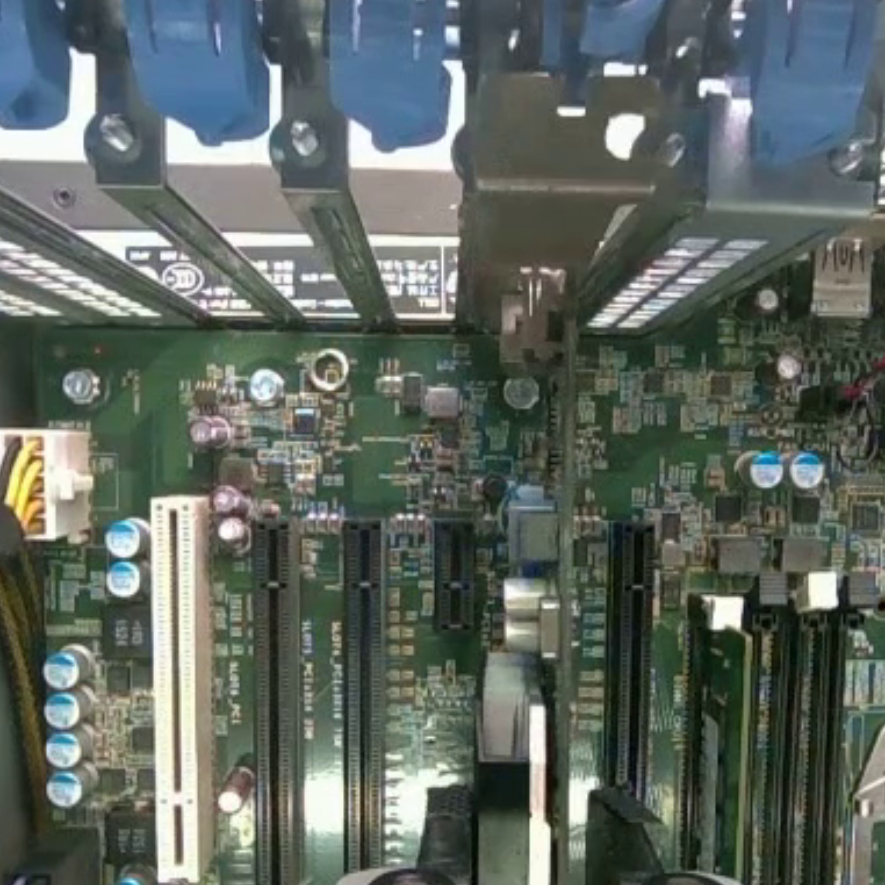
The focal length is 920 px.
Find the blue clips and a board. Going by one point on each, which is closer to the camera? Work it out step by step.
Blue clips: at (391, 59), depth ≈ 8.7 cm
Board: at (333, 428), depth ≈ 21.0 cm
Comparison: 8.7 < 21.0
Closer to the camera: blue clips
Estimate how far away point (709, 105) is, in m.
0.100
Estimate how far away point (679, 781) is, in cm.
21.9
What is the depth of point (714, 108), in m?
0.100
